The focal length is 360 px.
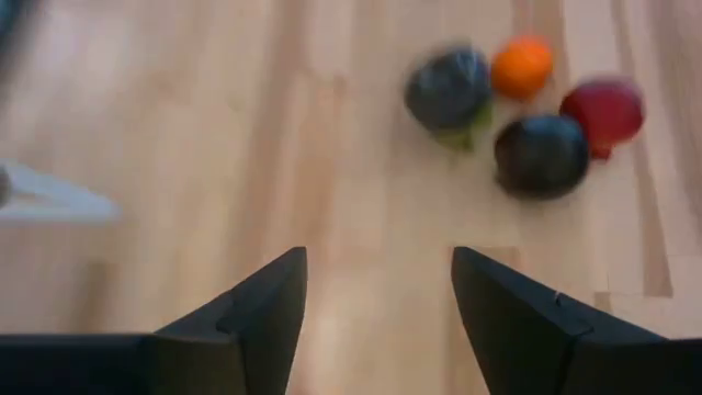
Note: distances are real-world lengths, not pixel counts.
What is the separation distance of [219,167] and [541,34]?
295 mm

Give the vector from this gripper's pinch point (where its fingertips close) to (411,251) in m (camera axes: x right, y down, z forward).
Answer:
(0.032, 0.018, 0.148)

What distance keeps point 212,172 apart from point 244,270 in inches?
3.66

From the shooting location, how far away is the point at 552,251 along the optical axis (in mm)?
240

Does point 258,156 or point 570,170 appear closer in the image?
point 570,170

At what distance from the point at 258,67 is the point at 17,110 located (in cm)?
27.4

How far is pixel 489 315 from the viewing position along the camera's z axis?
0.083 meters

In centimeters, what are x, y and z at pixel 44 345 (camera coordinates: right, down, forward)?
(-2.9, 1.4, 3.4)

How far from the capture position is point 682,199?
0.236 metres

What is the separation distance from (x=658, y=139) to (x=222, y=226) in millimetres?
334

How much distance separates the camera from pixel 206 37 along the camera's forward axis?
36.0cm

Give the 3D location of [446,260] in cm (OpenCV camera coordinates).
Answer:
(6.6, 4.2, 25.1)

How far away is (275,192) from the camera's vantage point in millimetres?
291

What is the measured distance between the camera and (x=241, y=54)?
34.4 cm

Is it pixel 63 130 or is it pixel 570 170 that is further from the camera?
pixel 63 130

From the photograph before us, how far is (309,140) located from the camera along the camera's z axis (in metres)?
0.300

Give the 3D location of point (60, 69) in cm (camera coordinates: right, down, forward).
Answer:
(-32.0, -14.4, 38.4)

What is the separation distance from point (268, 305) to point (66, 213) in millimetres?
352

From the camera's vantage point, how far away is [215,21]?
365 millimetres

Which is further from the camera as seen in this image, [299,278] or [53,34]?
[53,34]

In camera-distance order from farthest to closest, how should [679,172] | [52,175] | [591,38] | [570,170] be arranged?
1. [52,175]
2. [591,38]
3. [679,172]
4. [570,170]

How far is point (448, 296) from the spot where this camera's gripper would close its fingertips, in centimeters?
15.2

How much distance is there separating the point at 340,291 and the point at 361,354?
0.148 feet

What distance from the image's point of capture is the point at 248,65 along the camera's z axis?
0.338 m

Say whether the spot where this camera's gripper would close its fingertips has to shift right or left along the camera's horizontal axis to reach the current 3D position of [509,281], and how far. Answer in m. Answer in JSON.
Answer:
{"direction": "right", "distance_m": 0.025}

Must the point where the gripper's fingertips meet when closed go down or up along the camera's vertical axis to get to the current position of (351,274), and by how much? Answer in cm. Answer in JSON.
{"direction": "down", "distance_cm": 3.5}

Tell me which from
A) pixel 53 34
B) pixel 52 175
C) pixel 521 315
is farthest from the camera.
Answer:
pixel 53 34
